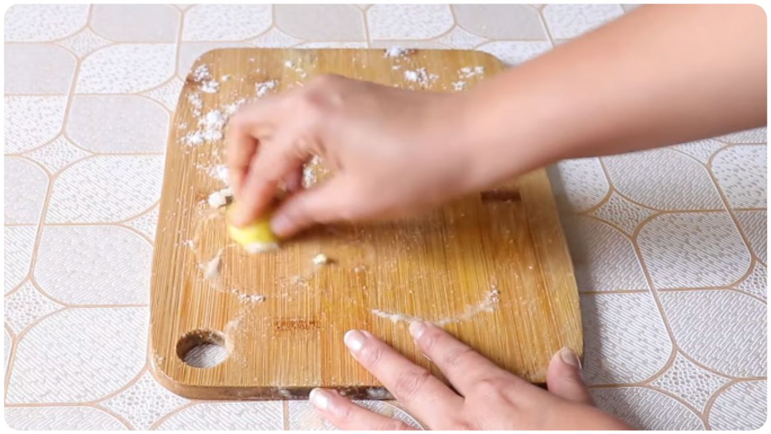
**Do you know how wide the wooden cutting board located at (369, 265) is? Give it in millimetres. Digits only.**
245

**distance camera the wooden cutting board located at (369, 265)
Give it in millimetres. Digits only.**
644

